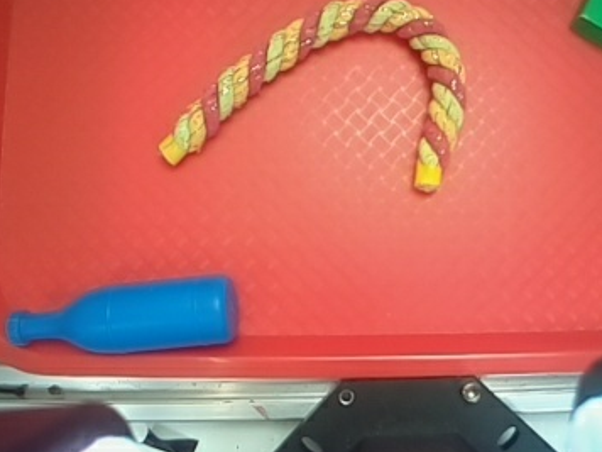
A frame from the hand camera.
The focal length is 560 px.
point (175, 278) / the red tray located at (361, 351) distance: 10cm
estimated depth of point (175, 278): 29cm
point (519, 4) to the glossy blue bottle toy located at (134, 317) dist: 25cm
depth of the red tray located at (361, 351): 27cm
3D dist point (514, 97) to point (249, 24): 15cm
viewer distance to the glossy blue bottle toy located at (134, 317): 27cm
